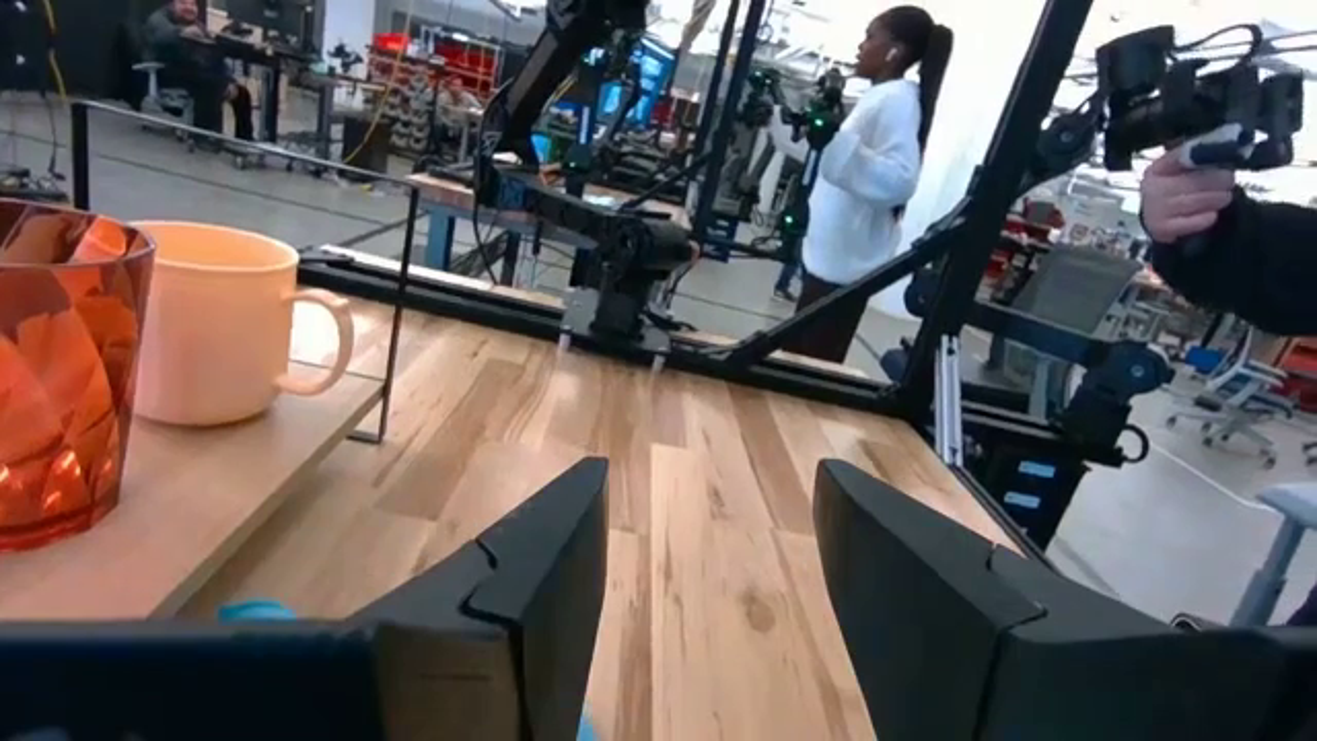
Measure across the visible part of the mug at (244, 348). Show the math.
True size ≈ 10.3 cm
Endpoints: (243, 232), (245, 417)
Apparent size = √((245 - 243)² + (417 - 232)²) = 185 px
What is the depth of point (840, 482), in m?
0.10
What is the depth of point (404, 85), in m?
4.38
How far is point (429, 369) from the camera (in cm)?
60.9
